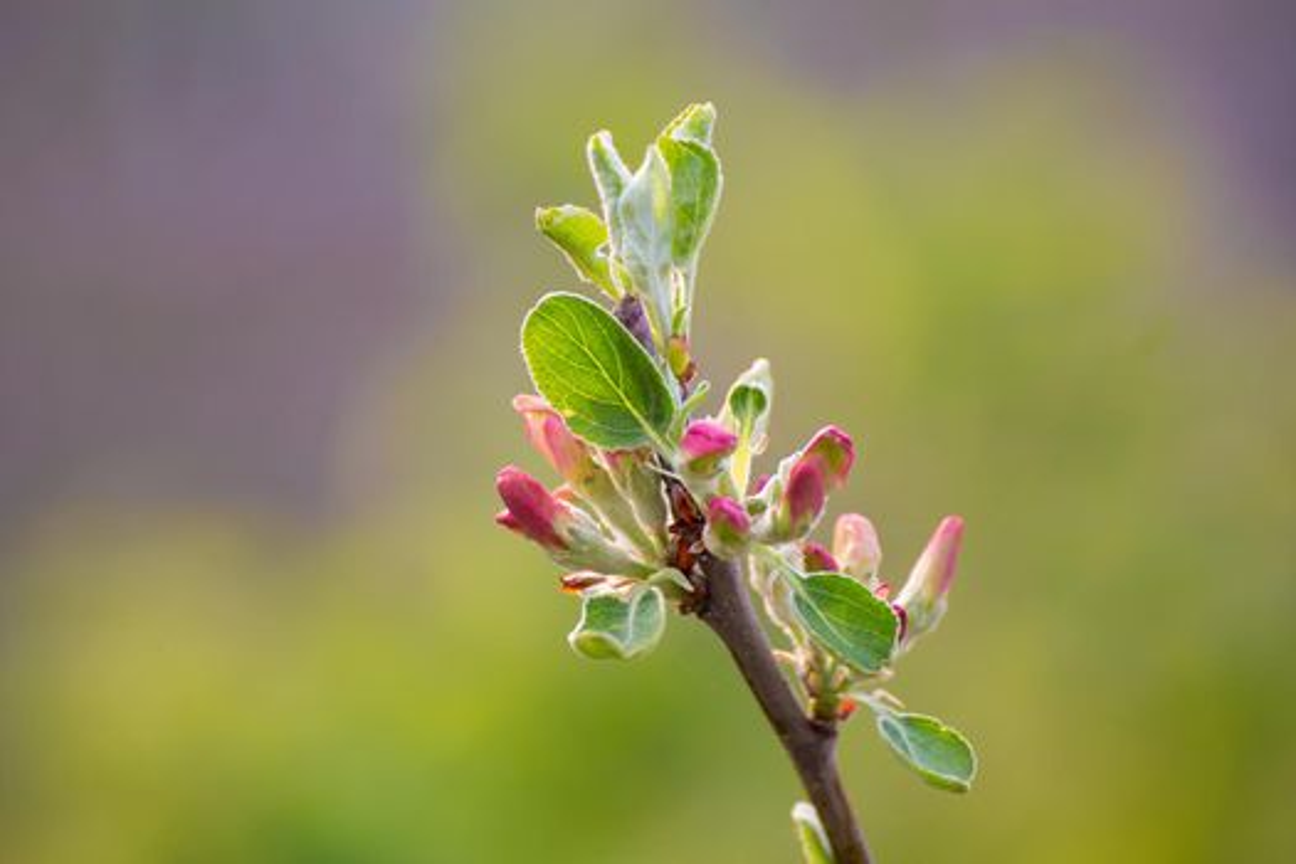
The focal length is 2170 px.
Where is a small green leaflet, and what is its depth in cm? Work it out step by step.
Position in the image: (596, 373)
Edge pixels: (536, 304), (665, 448)
Size in the image = √((665 - 536)² + (448 - 304)²) = 193 px
True size ≈ 2.3 cm
Distance = focal length × true size / size in the image = 2170 × 2.3 / 193 = 25.9 cm
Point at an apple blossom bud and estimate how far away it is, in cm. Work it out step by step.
Position in the image: (564, 527)
Edge pixels: (497, 482), (648, 573)
Size in the image = √((648 - 497)² + (573 - 482)²) = 176 px
True size ≈ 2.2 cm
Distance = focal length × true size / size in the image = 2170 × 2.2 / 176 = 27.1 cm
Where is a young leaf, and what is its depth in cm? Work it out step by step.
Position in the image: (648, 238)
Edge pixels: (648, 151), (662, 341)
Size in the image = √((662 - 648)² + (341 - 151)²) = 191 px
True size ≈ 2.4 cm
Distance = focal length × true size / size in the image = 2170 × 2.4 / 191 = 27.3 cm
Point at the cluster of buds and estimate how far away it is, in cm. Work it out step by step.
Position in the image: (697, 467)
Edge pixels: (549, 208), (941, 786)
Size in the image = √((941 - 549)² + (786 - 208)²) = 698 px
True size ≈ 8.7 cm
Distance = focal length × true size / size in the image = 2170 × 8.7 / 698 = 27.0 cm
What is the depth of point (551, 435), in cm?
28.1
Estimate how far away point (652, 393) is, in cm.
26.2
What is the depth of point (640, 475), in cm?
27.3
